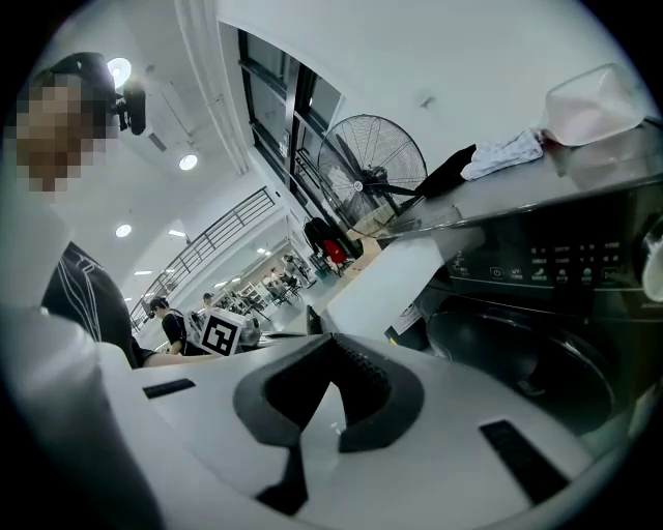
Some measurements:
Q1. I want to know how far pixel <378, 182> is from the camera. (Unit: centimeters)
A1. Around 88.1 cm

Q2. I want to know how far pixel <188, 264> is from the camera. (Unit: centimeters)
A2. Around 437.7 cm

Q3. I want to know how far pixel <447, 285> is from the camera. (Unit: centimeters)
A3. Around 26.1 cm

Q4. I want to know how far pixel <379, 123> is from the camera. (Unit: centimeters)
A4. Around 62.5 cm

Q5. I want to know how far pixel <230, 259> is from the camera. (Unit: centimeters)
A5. Around 478.6 cm

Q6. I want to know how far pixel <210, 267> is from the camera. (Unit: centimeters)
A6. Around 457.2 cm

